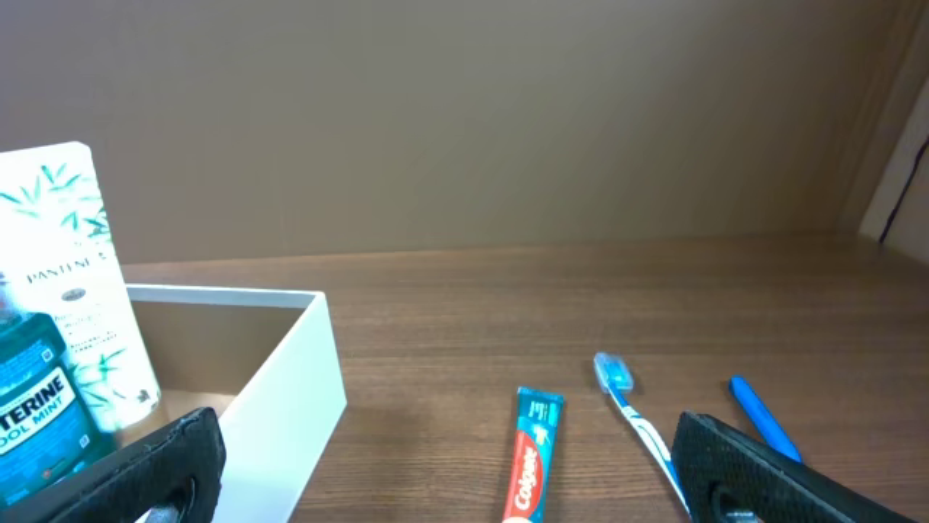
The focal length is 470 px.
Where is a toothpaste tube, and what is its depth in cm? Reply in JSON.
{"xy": [540, 404], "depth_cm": 34.8}
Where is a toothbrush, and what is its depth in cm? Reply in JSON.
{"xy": [614, 376], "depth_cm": 37.2}
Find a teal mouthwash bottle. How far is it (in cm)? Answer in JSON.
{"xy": [52, 442], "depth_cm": 26.3}
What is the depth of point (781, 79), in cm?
54.5
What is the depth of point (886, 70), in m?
0.544
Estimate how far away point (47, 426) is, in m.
0.259
